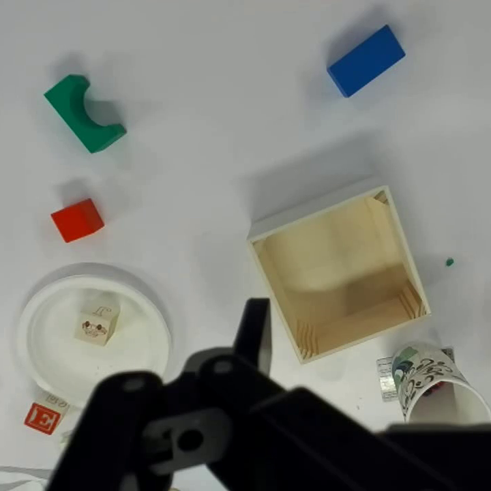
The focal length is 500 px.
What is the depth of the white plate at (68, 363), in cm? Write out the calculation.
Physical span: about 15.9 cm
Opposite edges: (20, 363), (158, 308)
Span in the image = sqrt((158 - 20)^2 + (363 - 308)^2) = 149 px
Distance from the camera = focal length * physical span / span in the image = 500 * 15.9 / 149 = 53.4 cm
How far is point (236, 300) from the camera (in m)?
0.52
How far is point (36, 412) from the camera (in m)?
0.55
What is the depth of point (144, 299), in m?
0.50
